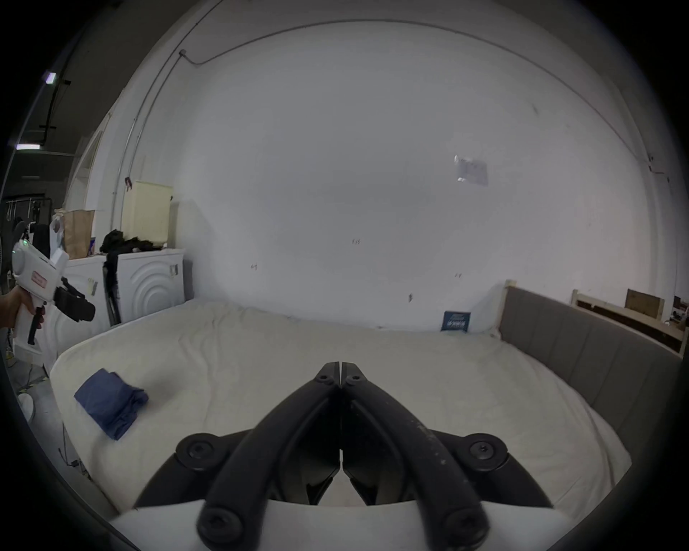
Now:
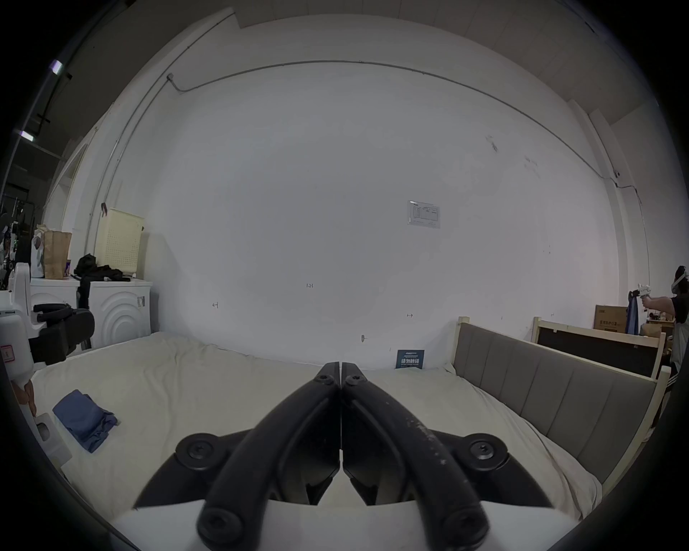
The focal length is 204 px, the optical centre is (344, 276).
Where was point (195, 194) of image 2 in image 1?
[225, 157]
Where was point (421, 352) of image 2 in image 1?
[467, 315]
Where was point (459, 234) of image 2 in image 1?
[506, 195]
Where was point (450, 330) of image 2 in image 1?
[497, 293]
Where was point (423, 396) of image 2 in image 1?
[474, 359]
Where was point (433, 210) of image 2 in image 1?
[480, 168]
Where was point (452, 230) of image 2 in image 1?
[499, 190]
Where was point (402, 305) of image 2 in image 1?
[451, 264]
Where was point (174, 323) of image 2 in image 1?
[209, 289]
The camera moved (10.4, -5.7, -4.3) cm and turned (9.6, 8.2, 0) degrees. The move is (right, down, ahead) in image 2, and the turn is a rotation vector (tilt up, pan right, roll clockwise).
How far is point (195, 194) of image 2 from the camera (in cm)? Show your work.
Same point in image 1: (225, 157)
Lens distortion: too large to triangulate
Depth by eye: about 119.9 cm
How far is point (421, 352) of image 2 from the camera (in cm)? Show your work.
Same point in image 1: (467, 315)
Lens distortion: too large to triangulate
Depth by eye: about 114.9 cm
